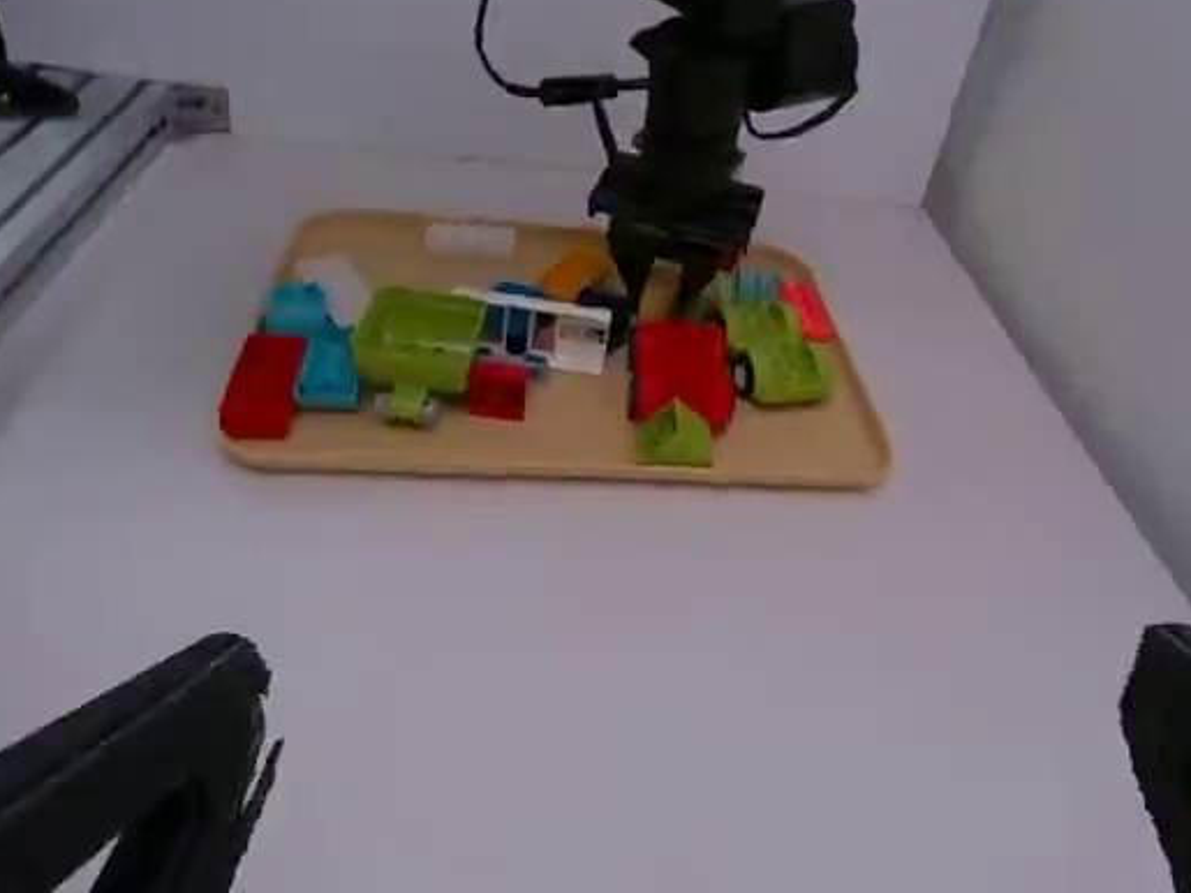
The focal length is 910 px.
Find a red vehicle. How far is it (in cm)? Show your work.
Position in the image: (678, 359)
Opposite edges: (632, 378), (731, 378)
Size in pixels = 731 - 632 = 99 px
Physical size ≈ 6.0 cm
Distance from the camera = focal length · physical size / size in pixels = 910 · 6.0 / 99 = 55.2 cm
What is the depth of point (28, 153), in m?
0.602
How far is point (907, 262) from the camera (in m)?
0.786
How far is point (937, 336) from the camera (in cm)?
69.2
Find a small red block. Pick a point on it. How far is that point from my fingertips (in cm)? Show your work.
Where the fingertips would meet: at (700, 681), depth ≈ 9.5 cm
Small red block: at (257, 412), depth ≈ 46.8 cm
Ahead = object depth - fingertip depth = 46.8 - 9.5 = 37.3 cm
Right of the fingertips ≈ -22.7 cm
Down from the fingertips ≈ -0.1 cm
Distance = √(ahead² + right² + down²) = √(37.3² + (-22.7)² + (-0.1)²) = 43.7 cm
